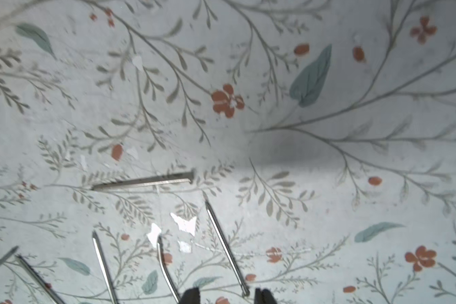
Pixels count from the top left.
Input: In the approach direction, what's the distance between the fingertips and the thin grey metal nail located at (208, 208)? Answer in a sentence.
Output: The fingertips would draw level with the thin grey metal nail located at (208, 208) after a forward move of 6.9 cm.
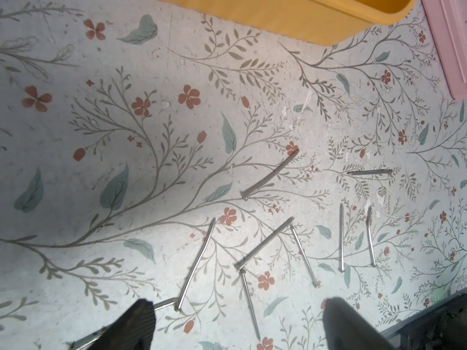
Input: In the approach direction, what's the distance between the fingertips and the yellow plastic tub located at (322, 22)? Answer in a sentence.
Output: The fingertips would draw level with the yellow plastic tub located at (322, 22) after a forward move of 13.5 cm.
